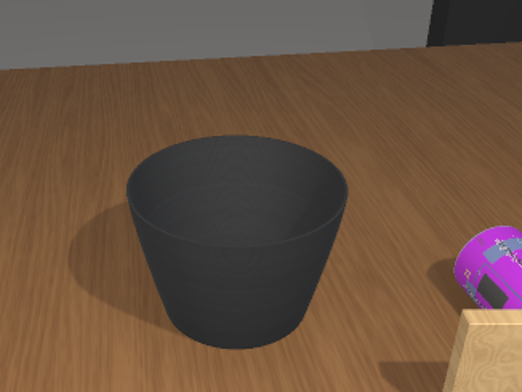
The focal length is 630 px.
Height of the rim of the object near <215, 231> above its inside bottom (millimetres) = 104
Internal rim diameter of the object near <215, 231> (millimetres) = 163
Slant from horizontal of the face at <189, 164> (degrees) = 80
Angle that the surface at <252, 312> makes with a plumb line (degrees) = 13
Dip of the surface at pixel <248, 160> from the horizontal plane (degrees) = 80
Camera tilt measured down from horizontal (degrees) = 31
